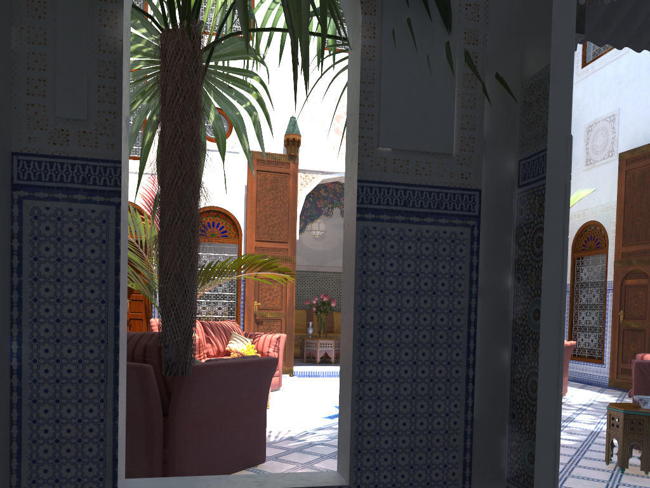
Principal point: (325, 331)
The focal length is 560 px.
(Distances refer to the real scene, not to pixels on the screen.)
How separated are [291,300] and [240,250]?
80 centimetres

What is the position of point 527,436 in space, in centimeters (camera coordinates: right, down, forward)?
(66, 34, 181)

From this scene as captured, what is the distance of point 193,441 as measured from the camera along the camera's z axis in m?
2.33

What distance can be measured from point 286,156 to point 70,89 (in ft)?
15.9

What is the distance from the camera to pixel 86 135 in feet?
5.21

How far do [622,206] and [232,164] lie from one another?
166 inches

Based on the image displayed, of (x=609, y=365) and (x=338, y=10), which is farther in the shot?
(x=609, y=365)

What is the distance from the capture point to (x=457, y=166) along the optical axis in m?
1.84

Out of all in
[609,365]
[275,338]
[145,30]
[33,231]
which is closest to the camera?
[33,231]

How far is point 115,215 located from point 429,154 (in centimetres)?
100

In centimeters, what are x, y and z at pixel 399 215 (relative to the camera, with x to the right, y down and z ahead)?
(24, -38, 180)

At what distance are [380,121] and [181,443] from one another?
1453mm

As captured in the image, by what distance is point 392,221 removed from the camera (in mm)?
1798

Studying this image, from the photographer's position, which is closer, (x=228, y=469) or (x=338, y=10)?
(x=338, y=10)

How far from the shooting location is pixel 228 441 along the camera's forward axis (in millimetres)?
2515

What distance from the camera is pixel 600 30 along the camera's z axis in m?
2.69

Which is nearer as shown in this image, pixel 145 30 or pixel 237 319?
pixel 145 30

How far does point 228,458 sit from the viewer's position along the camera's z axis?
252cm

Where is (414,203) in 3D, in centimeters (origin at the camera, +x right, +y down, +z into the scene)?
(29, -42, 181)

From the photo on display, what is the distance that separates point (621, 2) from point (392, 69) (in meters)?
1.56

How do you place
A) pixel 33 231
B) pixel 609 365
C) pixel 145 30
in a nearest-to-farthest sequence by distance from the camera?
pixel 33 231 < pixel 145 30 < pixel 609 365

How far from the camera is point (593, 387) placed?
247 inches

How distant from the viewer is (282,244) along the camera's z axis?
6.28 meters
